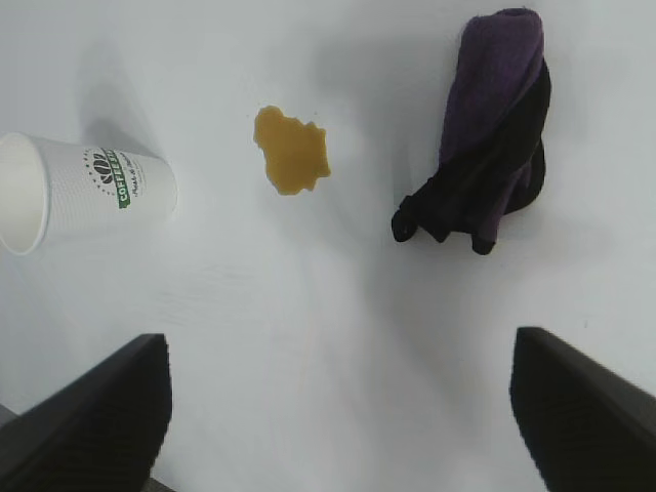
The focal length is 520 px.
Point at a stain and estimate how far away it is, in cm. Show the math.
Location: (292, 146)
Edge pixels: (287, 117), (297, 193)
Size in the image = sqrt((297 - 287)^2 + (193 - 117)^2) = 77 px
Physical size: about 5.3 cm
Distance = focal length * physical size / size in the image = 520 * 5.3 / 77 = 35.8 cm
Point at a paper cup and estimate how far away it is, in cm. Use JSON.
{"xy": [63, 190], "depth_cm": 34.2}
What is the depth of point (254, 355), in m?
0.40
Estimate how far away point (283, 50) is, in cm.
36.3
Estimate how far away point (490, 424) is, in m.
0.29
